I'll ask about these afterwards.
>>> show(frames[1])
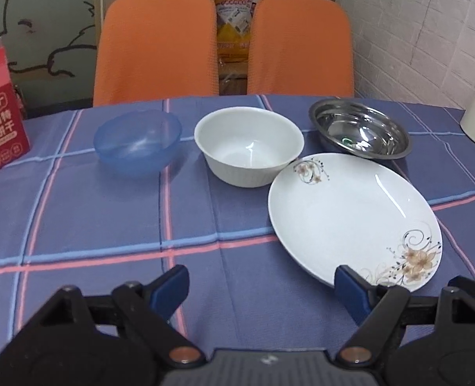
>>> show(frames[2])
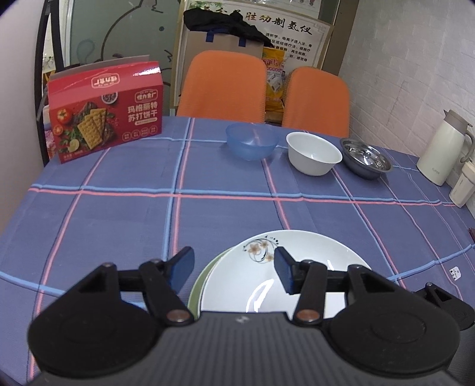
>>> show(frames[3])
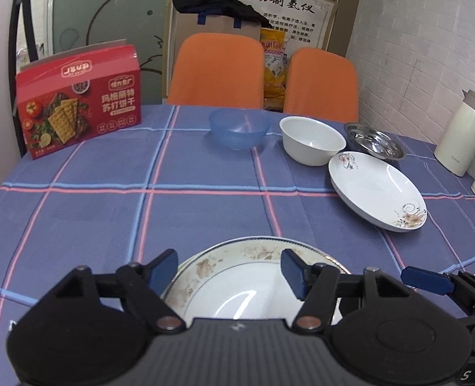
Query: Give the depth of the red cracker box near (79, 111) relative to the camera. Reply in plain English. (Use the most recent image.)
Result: The camera is 31 cm from the red cracker box near (79, 111).
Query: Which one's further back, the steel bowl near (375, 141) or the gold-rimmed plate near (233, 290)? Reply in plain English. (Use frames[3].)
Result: The steel bowl sits farther back.
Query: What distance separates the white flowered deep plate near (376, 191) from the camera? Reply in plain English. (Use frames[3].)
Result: Estimated at 34 cm.
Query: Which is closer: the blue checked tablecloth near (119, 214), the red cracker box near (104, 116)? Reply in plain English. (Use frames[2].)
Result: The blue checked tablecloth.
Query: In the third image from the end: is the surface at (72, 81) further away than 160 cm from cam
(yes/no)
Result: no
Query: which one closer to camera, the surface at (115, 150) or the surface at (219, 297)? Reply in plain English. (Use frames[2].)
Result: The surface at (219, 297) sits closer.
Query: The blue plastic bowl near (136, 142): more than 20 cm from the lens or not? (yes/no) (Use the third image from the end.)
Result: yes
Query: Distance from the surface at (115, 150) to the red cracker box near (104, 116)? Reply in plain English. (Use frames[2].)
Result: Somewhere around 7 cm.
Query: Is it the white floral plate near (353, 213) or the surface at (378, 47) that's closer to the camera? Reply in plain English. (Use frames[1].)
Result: The white floral plate near (353, 213) is closest.
